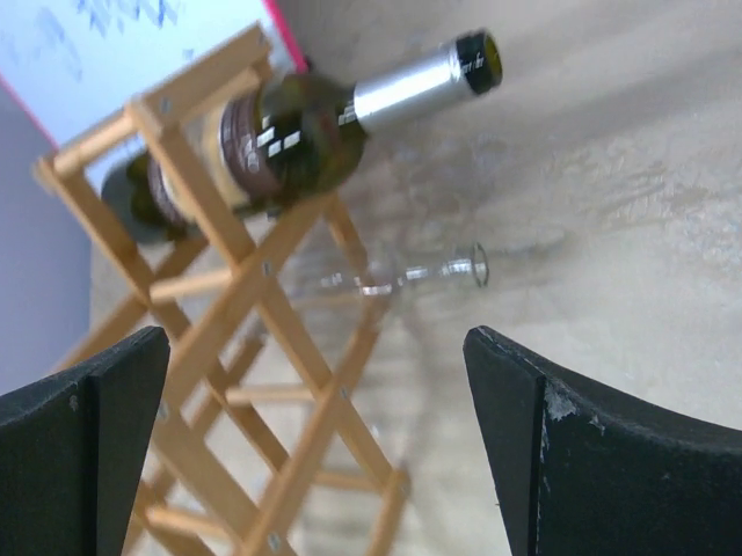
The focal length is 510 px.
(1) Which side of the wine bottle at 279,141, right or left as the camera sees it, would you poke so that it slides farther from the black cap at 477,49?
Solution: right
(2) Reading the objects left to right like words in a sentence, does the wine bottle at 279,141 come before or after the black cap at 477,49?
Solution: before
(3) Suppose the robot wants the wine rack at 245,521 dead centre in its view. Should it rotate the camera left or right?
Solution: left
